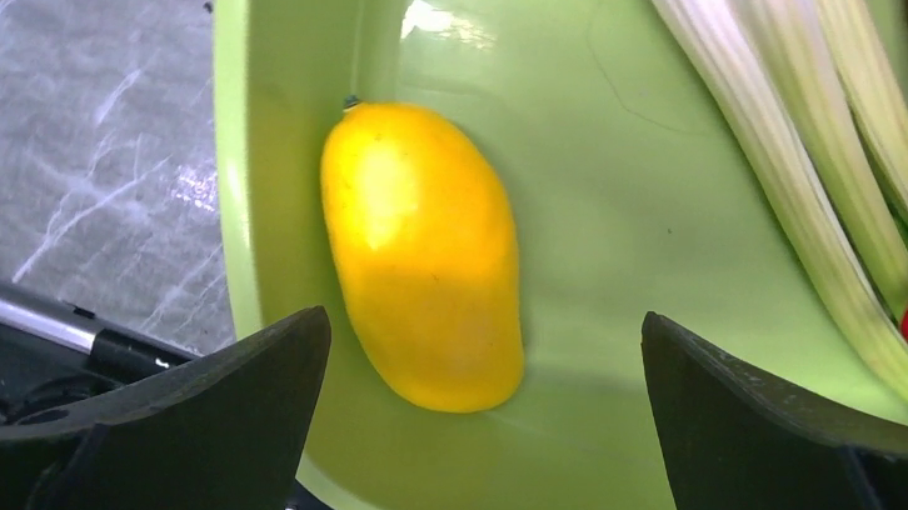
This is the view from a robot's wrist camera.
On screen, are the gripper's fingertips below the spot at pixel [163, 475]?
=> No.
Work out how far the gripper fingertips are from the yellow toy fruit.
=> 3.2 cm.
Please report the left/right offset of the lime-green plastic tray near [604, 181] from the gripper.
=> Right 4.5 cm.
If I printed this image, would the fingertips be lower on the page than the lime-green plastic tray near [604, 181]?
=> Yes.
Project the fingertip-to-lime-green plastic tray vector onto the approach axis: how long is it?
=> 8.2 cm.
